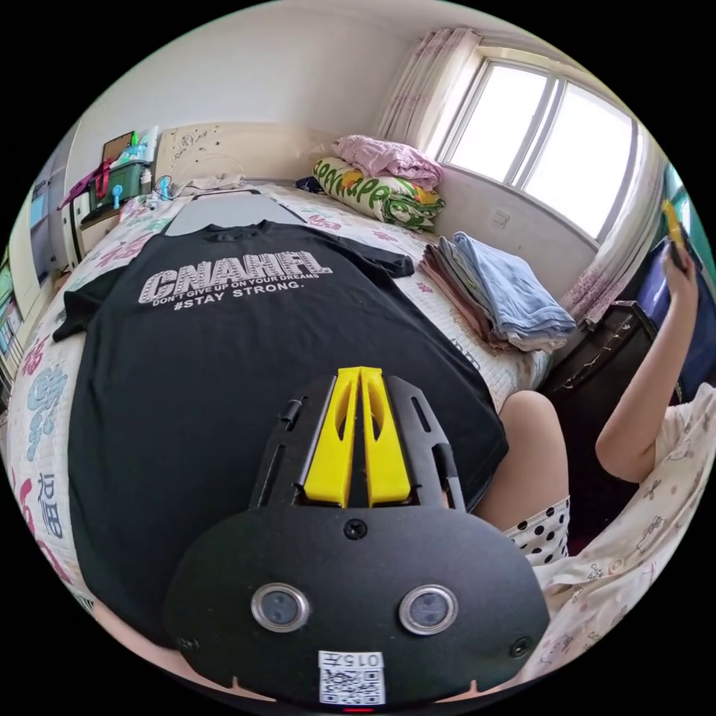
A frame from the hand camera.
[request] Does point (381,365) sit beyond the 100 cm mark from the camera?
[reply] No.
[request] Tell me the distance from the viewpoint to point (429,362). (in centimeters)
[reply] I'd estimate 47.0 cm.
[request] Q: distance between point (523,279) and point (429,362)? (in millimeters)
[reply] Somewhere around 792 mm.
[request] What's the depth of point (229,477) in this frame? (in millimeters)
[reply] About 220 mm.
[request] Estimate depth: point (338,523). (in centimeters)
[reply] 4.9 cm.
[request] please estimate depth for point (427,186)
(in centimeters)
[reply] Maybe 165.0 cm.
